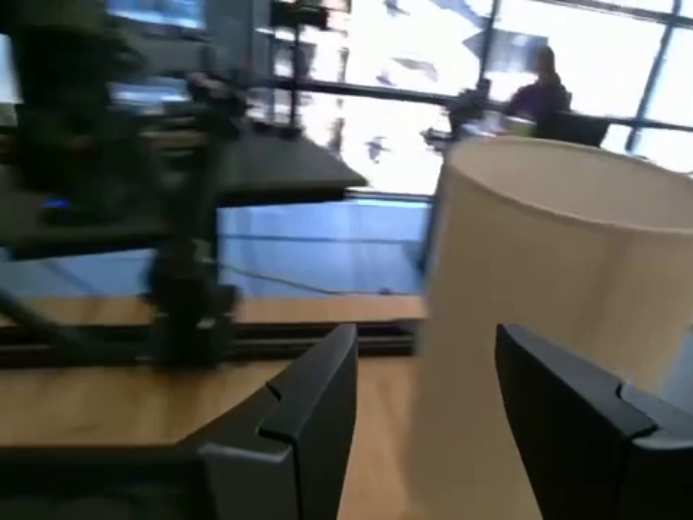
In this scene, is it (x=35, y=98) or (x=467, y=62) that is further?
(x=467, y=62)

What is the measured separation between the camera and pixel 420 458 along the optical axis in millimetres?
329

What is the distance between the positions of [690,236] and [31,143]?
0.37 meters

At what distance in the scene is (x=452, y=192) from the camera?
0.25 metres

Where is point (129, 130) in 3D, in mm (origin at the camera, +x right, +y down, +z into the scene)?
(-150, -90, 336)

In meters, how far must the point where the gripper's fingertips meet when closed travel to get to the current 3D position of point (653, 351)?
0.17

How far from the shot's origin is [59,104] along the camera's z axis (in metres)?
0.32

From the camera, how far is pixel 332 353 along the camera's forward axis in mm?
86

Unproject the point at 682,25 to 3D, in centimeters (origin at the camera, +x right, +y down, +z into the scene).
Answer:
(268.3, -188.3, 345.8)

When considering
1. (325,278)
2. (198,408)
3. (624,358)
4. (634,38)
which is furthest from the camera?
(634,38)

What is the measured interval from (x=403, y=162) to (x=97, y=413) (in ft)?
11.38

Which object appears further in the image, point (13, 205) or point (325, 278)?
point (325, 278)

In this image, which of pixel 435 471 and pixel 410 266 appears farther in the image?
pixel 410 266

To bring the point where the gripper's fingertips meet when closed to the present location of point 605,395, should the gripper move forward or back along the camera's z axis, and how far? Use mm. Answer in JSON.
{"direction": "back", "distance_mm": 43}

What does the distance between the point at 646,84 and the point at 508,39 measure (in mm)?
1315

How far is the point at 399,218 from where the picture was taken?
371.8 cm

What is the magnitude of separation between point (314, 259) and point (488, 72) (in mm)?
2115

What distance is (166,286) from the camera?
2.130 feet

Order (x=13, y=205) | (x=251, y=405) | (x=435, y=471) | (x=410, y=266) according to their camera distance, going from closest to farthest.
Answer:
(x=251, y=405) < (x=435, y=471) < (x=13, y=205) < (x=410, y=266)

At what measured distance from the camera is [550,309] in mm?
216

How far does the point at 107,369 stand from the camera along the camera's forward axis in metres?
0.68

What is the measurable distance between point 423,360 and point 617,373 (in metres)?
0.13

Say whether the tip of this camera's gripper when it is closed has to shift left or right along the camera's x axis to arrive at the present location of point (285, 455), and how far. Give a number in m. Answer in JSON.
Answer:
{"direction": "left", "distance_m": 0.028}

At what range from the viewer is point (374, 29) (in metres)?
3.44

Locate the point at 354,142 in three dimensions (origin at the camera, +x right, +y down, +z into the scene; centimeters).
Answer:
(7.1, -93.4, 371.0)

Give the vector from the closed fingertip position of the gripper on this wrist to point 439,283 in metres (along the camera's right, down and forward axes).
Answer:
(0.037, -0.004, 0.176)

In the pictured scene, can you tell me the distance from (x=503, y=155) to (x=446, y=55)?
12.021 feet
